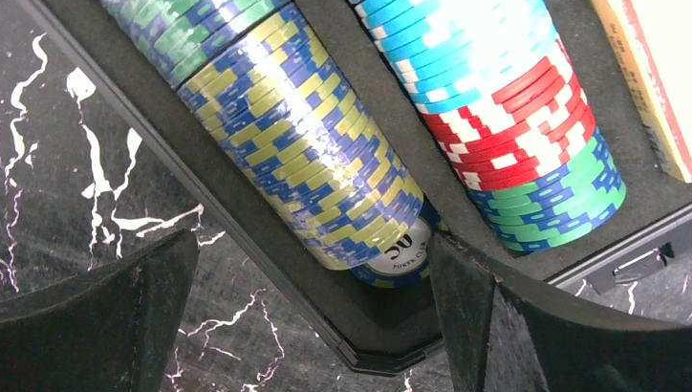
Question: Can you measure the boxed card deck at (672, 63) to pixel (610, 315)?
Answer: 2.9 inches

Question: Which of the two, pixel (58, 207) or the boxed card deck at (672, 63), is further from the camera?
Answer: pixel (58, 207)

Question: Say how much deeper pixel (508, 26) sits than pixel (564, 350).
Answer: 1.1 inches

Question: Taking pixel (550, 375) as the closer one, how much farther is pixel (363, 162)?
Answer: 1.5 inches

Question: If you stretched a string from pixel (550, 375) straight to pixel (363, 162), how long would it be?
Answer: 2.4 inches

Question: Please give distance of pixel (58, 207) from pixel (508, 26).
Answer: 7.4 inches

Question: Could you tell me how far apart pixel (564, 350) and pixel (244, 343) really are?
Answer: 6.9 inches

